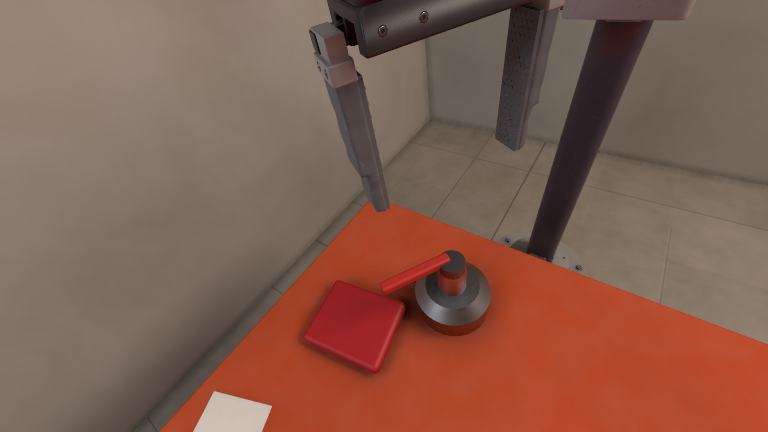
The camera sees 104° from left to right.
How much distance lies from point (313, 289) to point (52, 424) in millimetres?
1019

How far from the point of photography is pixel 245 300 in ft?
4.215

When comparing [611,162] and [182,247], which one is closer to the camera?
[182,247]

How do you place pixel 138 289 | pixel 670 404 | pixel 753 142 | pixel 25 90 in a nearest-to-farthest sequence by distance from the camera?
pixel 670 404 → pixel 25 90 → pixel 138 289 → pixel 753 142

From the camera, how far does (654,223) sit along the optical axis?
1271 mm

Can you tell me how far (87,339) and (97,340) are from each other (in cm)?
2.6

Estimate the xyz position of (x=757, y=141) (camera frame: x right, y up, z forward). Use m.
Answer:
(1.510, 0.301, 1.224)

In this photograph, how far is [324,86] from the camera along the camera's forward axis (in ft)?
4.100

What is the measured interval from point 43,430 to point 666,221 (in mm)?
2249

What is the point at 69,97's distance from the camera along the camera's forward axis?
2.212 ft

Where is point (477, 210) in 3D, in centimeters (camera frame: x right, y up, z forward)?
(45.7, 2.7, 147.9)

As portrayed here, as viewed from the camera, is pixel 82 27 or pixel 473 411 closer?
pixel 473 411

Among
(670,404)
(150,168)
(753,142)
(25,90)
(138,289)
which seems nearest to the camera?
(670,404)

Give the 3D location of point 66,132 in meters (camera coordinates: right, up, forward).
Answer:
(-0.722, 0.190, 0.688)

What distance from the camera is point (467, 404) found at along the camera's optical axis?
349 mm

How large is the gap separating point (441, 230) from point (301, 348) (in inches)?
11.29

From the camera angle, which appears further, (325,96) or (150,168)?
(325,96)

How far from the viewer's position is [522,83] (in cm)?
20.6

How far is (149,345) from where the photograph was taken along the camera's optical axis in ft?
3.313

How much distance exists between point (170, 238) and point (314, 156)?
625 millimetres

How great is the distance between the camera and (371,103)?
1531 mm

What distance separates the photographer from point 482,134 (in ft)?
6.175

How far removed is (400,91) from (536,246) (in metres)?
1.123
